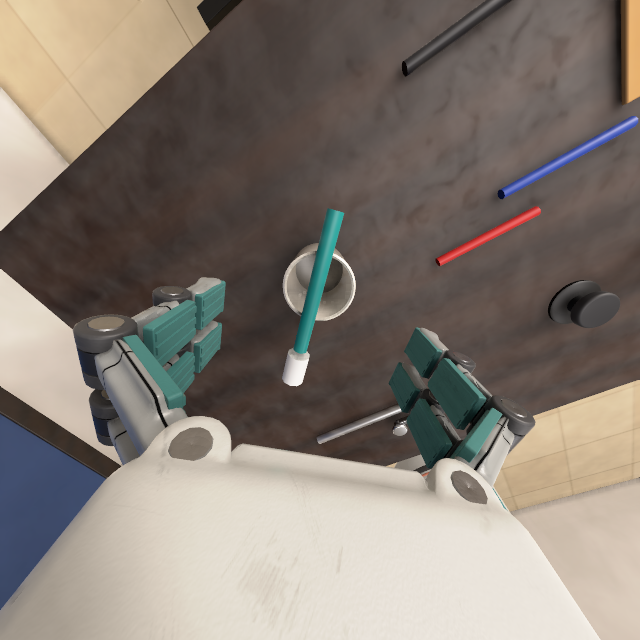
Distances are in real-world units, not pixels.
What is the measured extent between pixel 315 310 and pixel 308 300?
13 mm

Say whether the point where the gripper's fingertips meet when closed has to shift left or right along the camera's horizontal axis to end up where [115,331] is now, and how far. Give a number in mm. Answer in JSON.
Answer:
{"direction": "left", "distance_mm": 60}

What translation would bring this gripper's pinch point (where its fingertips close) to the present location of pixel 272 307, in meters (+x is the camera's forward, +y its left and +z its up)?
(0.188, 0.068, 0.030)

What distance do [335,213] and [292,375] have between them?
0.17 metres

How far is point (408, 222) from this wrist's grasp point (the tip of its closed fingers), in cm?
22.6

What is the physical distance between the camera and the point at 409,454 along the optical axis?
1.579 feet

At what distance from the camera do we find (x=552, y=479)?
1852mm

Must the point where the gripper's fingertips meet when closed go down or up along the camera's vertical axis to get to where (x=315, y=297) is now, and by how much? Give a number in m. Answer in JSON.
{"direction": "up", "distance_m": 0.034}

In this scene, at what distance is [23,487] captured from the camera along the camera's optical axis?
439mm

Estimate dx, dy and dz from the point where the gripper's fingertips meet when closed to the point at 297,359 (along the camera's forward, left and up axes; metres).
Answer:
(0.101, 0.022, -0.032)

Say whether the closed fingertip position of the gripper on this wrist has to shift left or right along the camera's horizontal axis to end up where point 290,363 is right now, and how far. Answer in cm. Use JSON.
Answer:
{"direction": "left", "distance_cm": 3.0}

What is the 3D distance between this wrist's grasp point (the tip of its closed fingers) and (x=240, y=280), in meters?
0.21

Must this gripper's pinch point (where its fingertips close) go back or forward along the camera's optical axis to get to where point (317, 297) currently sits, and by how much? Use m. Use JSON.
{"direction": "forward", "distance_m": 0.075}

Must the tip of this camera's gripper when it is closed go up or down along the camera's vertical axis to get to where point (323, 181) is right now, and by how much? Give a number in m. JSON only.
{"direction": "up", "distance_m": 0.176}

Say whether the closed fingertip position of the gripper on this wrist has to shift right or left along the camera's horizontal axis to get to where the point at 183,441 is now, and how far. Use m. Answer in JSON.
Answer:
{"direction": "left", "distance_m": 0.025}

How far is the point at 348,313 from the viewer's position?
1.119 ft

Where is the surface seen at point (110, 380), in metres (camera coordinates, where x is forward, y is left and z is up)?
(0.060, 0.056, -0.016)

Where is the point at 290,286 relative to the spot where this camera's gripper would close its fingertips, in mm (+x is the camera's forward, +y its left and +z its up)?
(111, 31, 50)

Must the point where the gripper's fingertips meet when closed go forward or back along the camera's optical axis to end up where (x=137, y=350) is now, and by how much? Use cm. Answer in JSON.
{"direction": "back", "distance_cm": 8.3}
